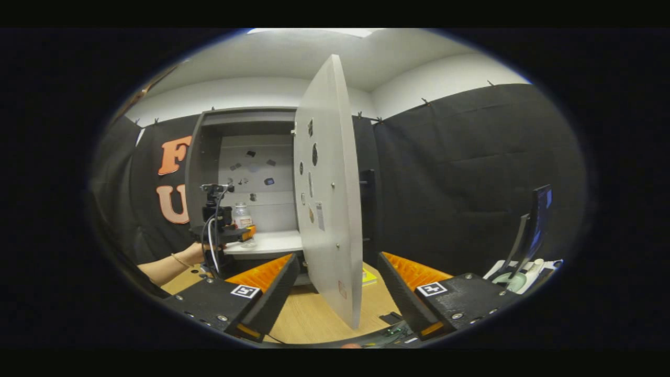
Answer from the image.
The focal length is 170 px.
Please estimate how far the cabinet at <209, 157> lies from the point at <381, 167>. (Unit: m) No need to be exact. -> I get 1.12 meters.
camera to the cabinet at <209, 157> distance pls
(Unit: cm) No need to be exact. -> Roughly 24 centimeters.
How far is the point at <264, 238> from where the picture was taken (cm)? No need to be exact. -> It's roughly 28 centimeters from the lens.
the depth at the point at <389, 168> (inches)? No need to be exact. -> Approximately 45 inches.
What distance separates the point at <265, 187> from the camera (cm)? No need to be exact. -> I'd say 34 centimeters.
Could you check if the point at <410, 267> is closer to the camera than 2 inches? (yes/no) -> No
